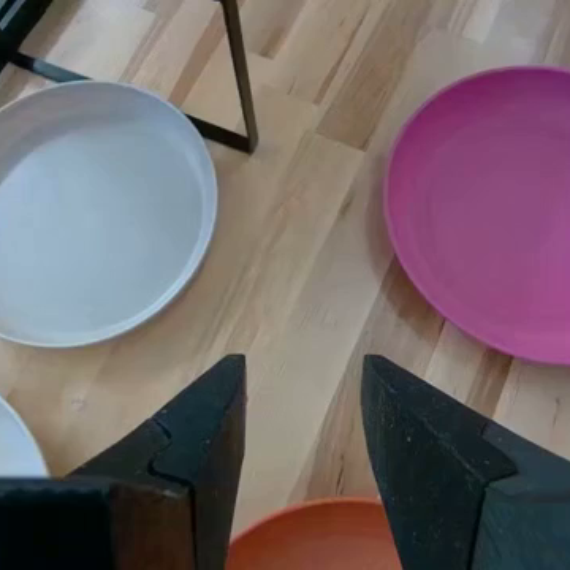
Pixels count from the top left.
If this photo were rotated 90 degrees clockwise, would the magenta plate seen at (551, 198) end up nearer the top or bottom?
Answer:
Bottom.
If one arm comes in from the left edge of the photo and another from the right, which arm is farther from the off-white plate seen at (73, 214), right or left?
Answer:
Right.
